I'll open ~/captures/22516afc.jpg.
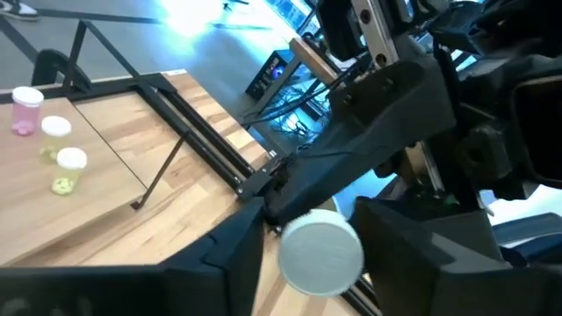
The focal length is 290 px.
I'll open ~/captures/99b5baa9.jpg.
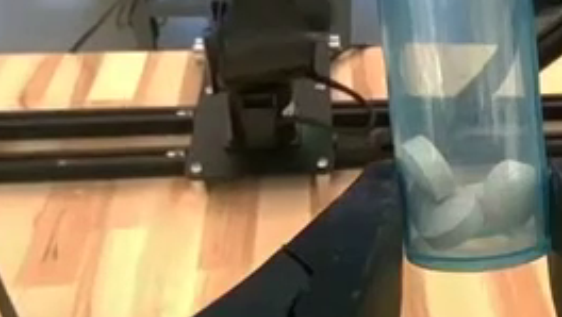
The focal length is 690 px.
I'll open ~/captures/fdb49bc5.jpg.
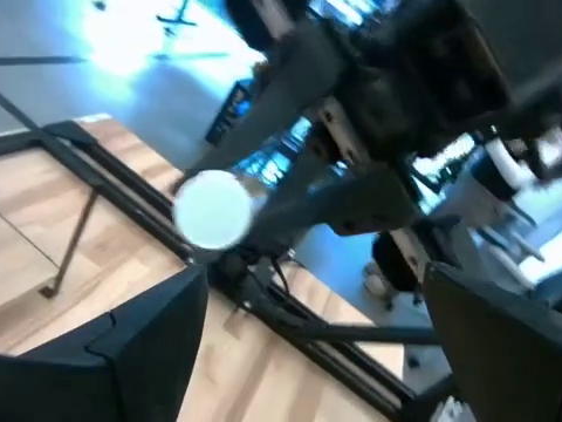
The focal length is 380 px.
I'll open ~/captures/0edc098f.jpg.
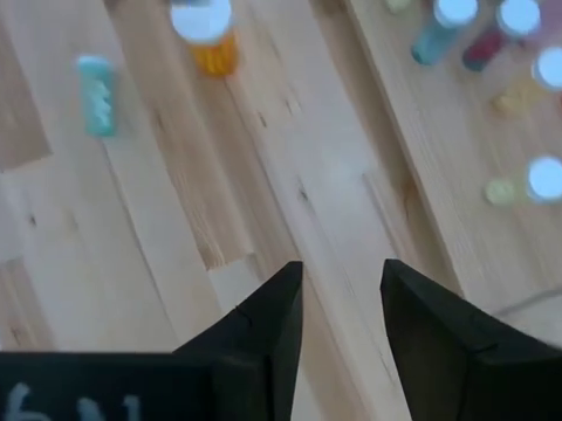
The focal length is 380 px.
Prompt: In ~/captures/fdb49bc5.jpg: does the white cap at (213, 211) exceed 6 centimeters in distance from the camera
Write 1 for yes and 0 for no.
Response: 1

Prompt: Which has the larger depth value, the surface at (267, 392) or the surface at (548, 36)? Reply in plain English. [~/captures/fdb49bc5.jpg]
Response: I think the surface at (267, 392).

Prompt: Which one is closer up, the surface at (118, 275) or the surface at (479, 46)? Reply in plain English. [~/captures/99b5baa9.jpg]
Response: The surface at (479, 46) is closest.

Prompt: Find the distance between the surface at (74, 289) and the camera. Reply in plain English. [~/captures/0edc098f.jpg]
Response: I'd say 33.1 centimeters.

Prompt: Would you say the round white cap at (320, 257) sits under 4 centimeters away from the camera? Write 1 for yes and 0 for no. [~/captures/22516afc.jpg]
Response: 0

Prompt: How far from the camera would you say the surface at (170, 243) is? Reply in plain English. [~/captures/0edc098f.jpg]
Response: That's 33.4 centimeters.

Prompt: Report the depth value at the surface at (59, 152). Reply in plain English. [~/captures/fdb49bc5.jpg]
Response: Somewhere near 60.1 centimeters.

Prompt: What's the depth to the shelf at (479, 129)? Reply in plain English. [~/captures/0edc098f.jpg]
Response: It's roughly 29.2 centimeters from the lens.

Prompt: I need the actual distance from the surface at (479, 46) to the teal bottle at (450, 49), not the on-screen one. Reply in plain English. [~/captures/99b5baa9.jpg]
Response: Roughly 0.4 centimeters.

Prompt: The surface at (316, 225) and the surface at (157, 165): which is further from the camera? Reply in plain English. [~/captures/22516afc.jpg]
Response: The surface at (157, 165), I'd say.

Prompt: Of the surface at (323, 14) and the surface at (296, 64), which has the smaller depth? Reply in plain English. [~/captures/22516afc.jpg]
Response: The surface at (323, 14) is closer to the camera.

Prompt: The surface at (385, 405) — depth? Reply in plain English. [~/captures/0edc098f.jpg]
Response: Roughly 31.5 centimeters from the viewpoint.

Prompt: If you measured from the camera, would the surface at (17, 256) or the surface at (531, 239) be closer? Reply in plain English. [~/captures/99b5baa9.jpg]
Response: The surface at (531, 239) is the nearer one.

